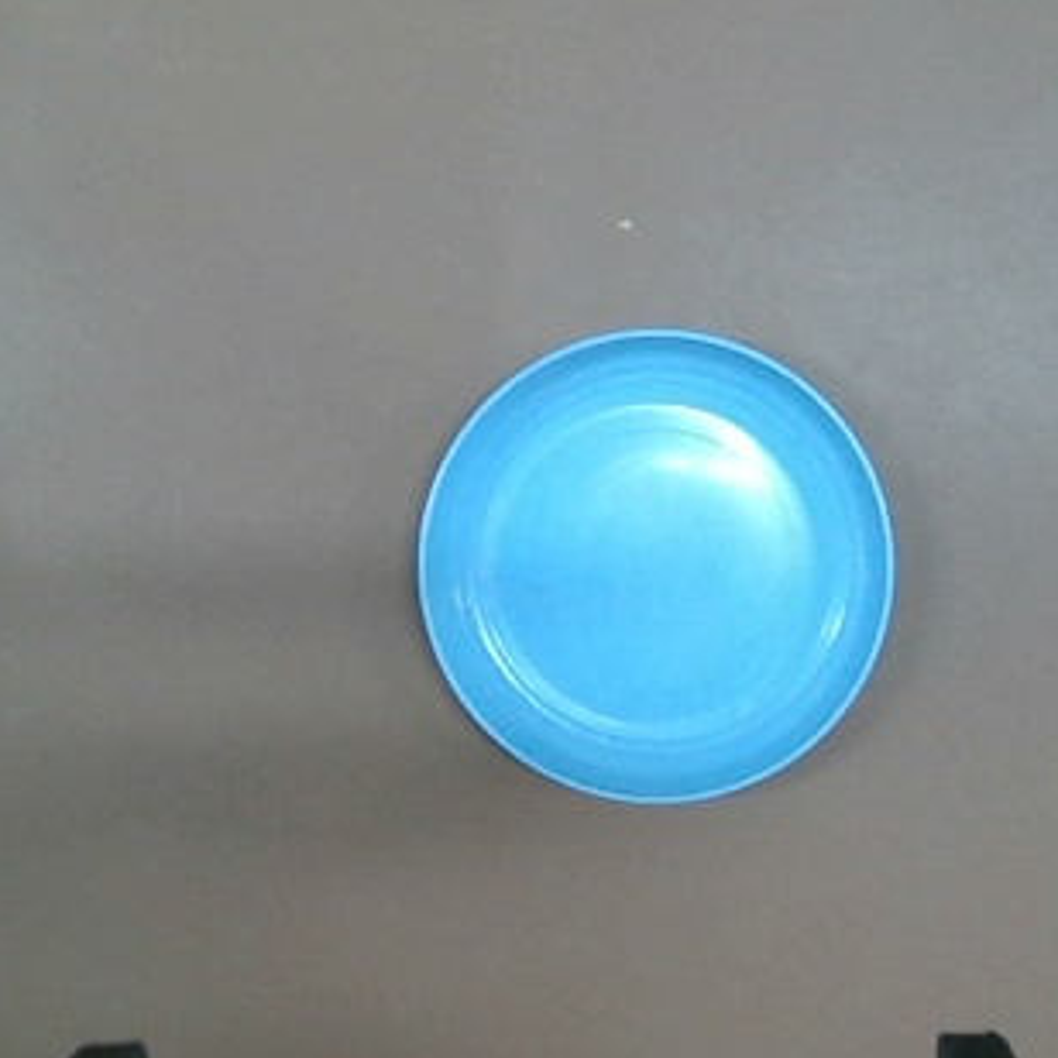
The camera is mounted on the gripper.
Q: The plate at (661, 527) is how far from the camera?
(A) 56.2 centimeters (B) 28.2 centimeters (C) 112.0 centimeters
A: (A)
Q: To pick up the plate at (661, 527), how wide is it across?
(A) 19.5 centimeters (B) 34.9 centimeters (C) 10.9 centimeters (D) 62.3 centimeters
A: (A)
